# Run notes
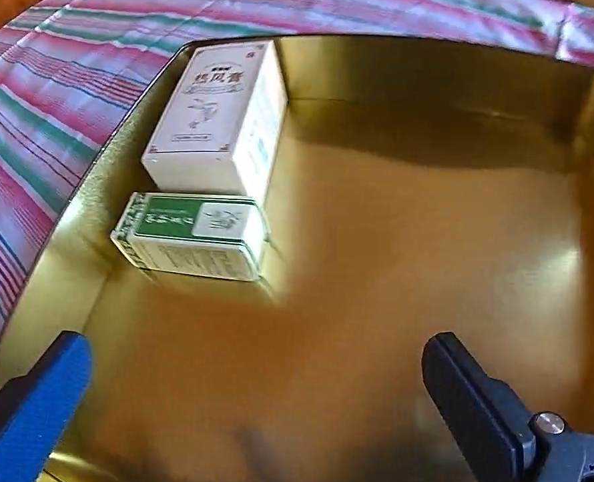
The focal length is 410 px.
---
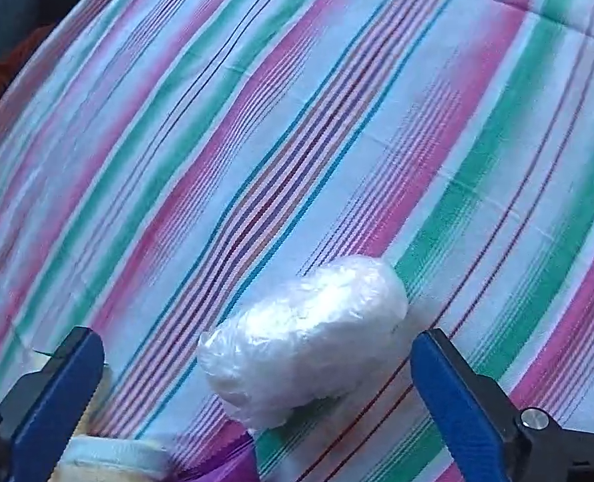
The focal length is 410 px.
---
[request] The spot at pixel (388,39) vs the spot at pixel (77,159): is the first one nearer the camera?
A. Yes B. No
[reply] A
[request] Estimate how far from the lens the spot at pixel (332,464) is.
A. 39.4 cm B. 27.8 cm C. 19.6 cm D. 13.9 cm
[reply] D
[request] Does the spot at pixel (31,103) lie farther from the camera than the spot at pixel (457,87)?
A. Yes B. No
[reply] A
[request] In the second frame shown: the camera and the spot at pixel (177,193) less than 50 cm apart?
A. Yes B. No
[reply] A
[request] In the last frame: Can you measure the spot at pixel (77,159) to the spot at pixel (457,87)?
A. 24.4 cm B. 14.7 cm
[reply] A
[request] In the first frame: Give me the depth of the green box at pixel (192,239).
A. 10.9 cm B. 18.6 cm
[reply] B
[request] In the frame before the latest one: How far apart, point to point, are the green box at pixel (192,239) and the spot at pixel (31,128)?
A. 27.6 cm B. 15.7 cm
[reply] A
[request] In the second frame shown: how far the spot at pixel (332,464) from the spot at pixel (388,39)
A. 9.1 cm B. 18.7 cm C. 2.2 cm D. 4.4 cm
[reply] B
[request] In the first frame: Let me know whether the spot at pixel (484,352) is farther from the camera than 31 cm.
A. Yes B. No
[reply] B
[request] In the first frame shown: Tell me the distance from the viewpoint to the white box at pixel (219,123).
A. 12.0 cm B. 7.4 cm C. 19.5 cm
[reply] C
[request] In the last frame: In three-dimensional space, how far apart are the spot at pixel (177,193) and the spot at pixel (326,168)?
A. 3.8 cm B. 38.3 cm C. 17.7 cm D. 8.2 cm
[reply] D
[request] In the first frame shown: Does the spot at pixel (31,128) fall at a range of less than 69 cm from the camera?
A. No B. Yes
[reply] B
